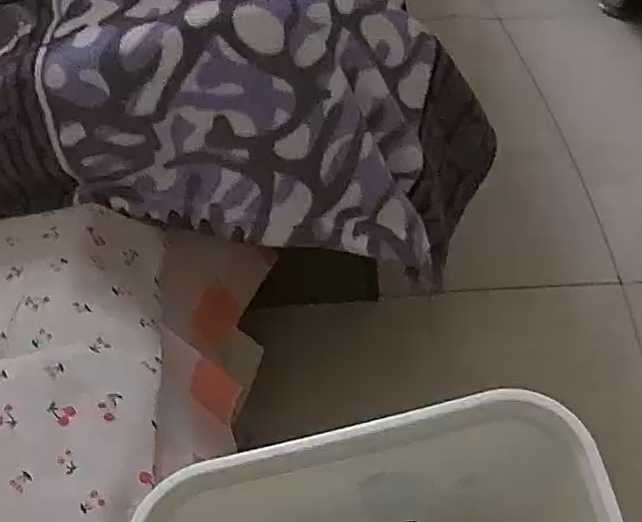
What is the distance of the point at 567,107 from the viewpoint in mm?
829

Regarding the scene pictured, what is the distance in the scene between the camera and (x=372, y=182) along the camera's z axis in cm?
42.2

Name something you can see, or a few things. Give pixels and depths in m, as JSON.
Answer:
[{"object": "bin", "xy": [371, 431], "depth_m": 0.275}]

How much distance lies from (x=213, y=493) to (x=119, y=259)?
0.646 feet

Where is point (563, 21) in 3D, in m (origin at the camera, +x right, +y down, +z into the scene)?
(0.448, -0.429, 0.983)

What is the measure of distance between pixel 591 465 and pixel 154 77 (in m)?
0.344

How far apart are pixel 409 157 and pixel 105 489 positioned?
0.970 feet

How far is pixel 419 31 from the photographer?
434 mm

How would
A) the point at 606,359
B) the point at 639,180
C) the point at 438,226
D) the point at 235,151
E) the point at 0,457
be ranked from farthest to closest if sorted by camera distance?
1. the point at 639,180
2. the point at 606,359
3. the point at 438,226
4. the point at 235,151
5. the point at 0,457

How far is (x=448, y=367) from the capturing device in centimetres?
59.5

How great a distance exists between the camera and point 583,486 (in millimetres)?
253

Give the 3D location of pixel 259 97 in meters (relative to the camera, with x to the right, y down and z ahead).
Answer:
(-0.036, -0.108, 0.398)

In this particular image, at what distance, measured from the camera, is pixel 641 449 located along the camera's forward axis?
0.510m

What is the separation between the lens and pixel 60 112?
0.408 meters

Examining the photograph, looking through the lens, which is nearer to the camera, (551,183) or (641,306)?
(641,306)

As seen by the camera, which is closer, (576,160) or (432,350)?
(432,350)

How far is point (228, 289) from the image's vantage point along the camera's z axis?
1.724 ft

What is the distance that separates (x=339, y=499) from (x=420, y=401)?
282mm
